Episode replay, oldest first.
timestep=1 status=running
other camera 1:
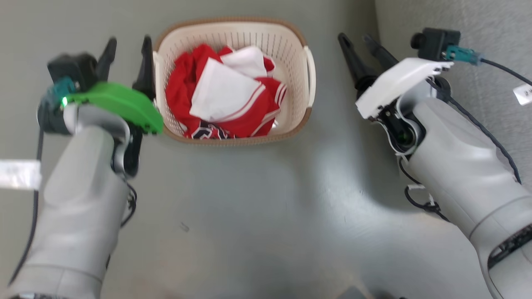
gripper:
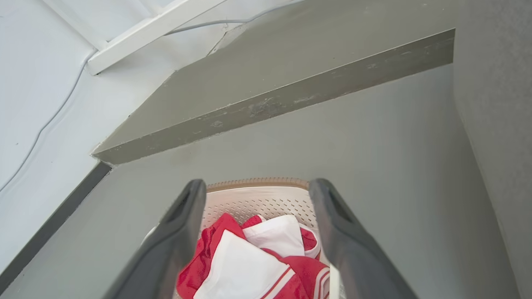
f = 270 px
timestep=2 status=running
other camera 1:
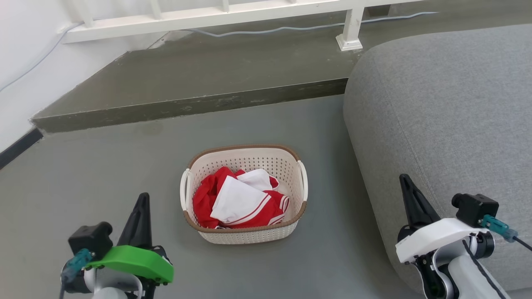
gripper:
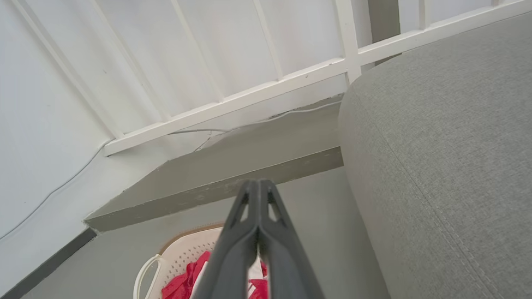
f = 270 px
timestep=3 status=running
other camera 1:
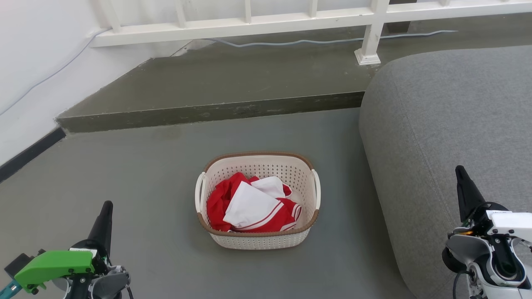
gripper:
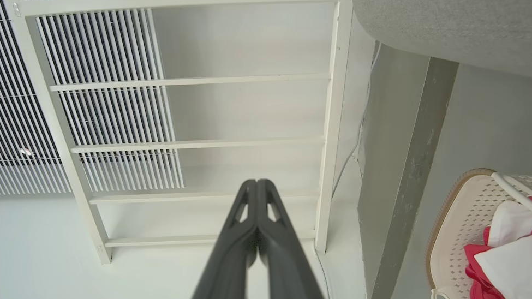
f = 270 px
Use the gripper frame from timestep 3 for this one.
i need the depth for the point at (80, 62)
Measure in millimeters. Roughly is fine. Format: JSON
{"value_mm": 738}
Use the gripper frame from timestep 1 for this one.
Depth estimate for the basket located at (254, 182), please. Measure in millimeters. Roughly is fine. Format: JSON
{"value_mm": 367}
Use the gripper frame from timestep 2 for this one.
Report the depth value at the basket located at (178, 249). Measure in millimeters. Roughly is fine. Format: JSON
{"value_mm": 564}
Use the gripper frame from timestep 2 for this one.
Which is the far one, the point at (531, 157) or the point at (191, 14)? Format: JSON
{"value": "point at (191, 14)"}
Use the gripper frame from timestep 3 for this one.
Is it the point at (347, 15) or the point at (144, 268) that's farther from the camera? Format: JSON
{"value": "point at (144, 268)"}
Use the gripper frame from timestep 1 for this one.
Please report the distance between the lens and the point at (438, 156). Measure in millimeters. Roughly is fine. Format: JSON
{"value_mm": 407}
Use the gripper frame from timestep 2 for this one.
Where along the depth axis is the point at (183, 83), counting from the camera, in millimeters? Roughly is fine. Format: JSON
{"value_mm": 1003}
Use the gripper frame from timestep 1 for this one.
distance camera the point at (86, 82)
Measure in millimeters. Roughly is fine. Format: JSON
{"value_mm": 691}
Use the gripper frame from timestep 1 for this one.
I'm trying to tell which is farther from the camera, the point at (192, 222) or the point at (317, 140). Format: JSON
{"value": "point at (317, 140)"}
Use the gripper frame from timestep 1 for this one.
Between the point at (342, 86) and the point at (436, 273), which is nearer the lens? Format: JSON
{"value": "point at (436, 273)"}
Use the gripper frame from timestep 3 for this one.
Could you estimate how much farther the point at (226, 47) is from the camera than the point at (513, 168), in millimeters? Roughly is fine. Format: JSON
{"value_mm": 452}
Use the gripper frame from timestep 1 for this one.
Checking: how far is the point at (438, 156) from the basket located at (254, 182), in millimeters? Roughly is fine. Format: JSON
{"value_mm": 274}
